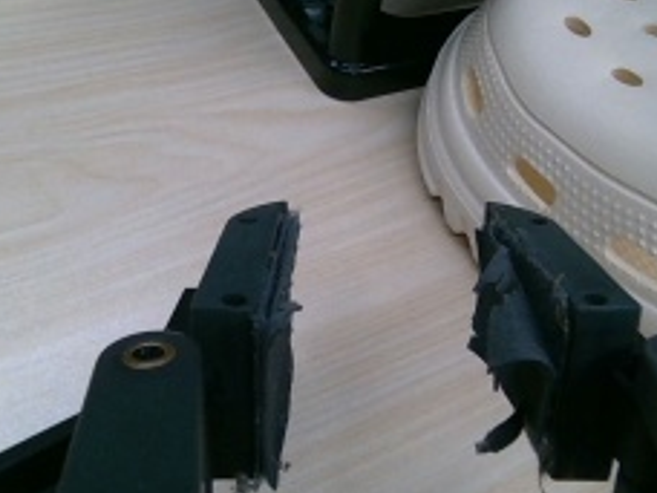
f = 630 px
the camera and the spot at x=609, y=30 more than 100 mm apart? yes
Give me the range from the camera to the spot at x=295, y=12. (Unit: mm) 250
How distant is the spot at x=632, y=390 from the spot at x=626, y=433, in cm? 0.6
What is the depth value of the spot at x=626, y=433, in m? 0.075
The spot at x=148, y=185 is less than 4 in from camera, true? no
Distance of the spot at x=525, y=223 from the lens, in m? 0.099
